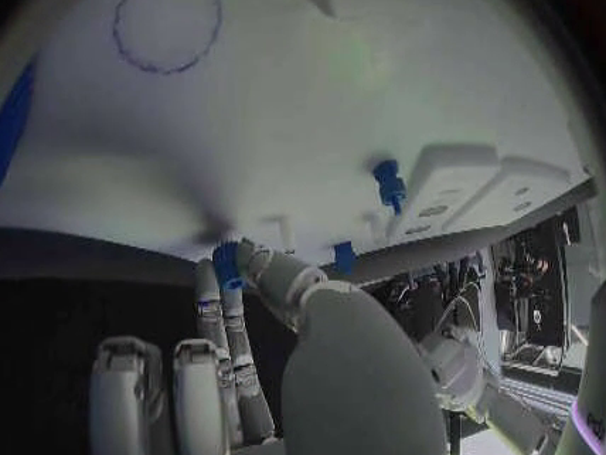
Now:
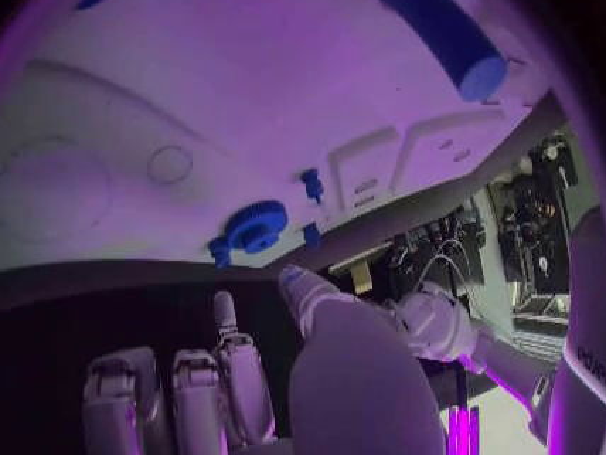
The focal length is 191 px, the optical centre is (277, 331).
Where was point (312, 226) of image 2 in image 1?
[347, 244]
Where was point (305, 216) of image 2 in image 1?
[353, 229]
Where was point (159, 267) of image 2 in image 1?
[136, 256]
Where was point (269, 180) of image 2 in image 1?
[343, 152]
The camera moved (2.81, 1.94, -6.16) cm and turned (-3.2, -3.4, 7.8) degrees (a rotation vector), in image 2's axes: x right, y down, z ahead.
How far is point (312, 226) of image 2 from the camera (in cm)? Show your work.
In image 1: (347, 244)
Lens distortion: too large to triangulate
Depth ~ 22.8 cm
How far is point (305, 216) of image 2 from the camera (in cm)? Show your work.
In image 1: (353, 229)
Lens distortion: too large to triangulate
Depth ~ 20.2 cm
